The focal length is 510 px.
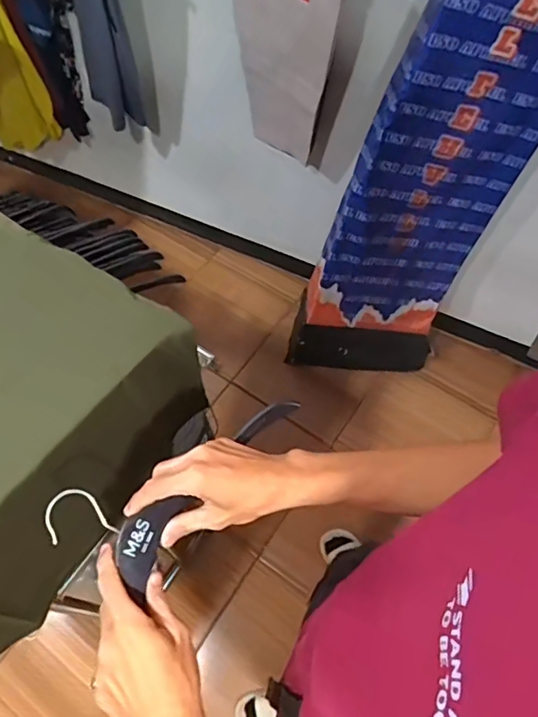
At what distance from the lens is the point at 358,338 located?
5.298 ft

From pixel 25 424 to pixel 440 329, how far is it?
1.469m

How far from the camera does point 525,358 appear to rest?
167.3cm

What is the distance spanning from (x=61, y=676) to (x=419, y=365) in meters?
1.316

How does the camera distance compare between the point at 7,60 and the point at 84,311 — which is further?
the point at 7,60

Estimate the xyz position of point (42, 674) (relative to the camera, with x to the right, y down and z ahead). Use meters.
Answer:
(-0.559, 0.779, 1.303)

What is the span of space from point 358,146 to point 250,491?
3.915 feet

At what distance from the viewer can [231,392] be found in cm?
174.3

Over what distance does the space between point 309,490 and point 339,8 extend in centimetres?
110.4

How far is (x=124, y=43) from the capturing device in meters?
1.340

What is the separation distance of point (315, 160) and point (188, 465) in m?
1.235

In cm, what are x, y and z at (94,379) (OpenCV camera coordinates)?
(-19.5, 2.3, 57.4)

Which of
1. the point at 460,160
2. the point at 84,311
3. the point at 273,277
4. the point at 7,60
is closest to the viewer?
the point at 84,311

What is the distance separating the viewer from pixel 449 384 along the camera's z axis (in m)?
1.646

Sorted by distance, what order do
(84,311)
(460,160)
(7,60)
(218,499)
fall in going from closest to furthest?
(218,499) → (84,311) → (460,160) → (7,60)

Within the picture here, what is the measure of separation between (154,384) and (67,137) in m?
1.733

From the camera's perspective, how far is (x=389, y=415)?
5.379ft

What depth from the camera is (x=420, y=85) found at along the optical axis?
1.037 metres

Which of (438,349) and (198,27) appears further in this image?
(438,349)

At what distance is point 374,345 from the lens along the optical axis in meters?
1.625

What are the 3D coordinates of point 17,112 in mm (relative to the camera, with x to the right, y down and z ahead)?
(-826, -810, 1650)

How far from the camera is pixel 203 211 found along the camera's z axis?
6.252ft

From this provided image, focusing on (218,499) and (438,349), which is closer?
(218,499)
